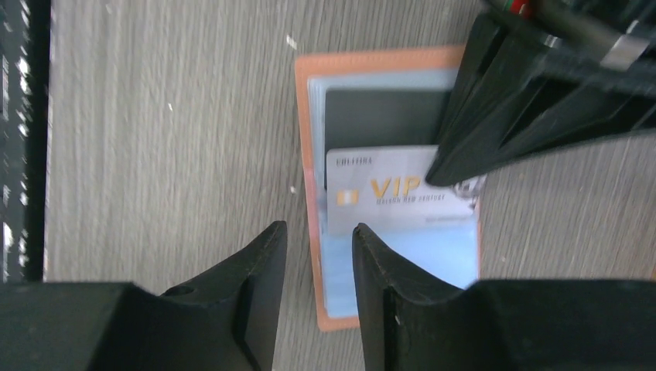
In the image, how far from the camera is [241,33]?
0.561 feet

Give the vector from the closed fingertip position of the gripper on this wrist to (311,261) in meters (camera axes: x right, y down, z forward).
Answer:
(-0.004, 0.024, 0.048)

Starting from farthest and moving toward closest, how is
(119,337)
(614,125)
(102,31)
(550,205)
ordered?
1. (550,205)
2. (102,31)
3. (614,125)
4. (119,337)

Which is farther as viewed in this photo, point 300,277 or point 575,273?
point 575,273

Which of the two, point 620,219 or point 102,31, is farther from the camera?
point 620,219

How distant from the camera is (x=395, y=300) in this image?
6.5 cm

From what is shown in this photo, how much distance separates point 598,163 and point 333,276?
18.1 cm

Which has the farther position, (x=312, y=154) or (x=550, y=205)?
(x=550, y=205)

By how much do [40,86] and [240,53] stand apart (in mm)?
100

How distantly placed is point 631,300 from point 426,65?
0.163 meters

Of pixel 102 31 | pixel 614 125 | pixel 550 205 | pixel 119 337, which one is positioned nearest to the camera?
pixel 119 337

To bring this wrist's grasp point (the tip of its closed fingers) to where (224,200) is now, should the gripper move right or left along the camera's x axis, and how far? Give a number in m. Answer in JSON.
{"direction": "left", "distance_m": 0.052}

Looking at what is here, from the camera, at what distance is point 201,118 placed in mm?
176

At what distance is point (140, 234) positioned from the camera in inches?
7.21

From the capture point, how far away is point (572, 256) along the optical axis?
218 mm

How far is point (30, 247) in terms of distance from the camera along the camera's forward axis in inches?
7.00

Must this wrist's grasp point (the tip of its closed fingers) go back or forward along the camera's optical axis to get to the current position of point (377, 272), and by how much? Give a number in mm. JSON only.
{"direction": "back", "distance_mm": 61}

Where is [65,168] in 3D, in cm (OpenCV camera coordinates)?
(-13.5, -1.1, 17.3)

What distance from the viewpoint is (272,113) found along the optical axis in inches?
7.09

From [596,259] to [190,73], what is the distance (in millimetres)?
277

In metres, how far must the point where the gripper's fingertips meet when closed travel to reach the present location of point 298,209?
0.044

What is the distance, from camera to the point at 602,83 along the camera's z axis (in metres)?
0.111

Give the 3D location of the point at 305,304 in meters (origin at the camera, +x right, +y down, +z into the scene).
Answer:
(-0.011, 0.069, 0.203)

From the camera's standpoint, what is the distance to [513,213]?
8.19 inches

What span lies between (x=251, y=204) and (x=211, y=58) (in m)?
0.080

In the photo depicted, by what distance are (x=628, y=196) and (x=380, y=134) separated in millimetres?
177

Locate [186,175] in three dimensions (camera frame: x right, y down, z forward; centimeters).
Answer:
(-7.5, -0.8, 18.0)
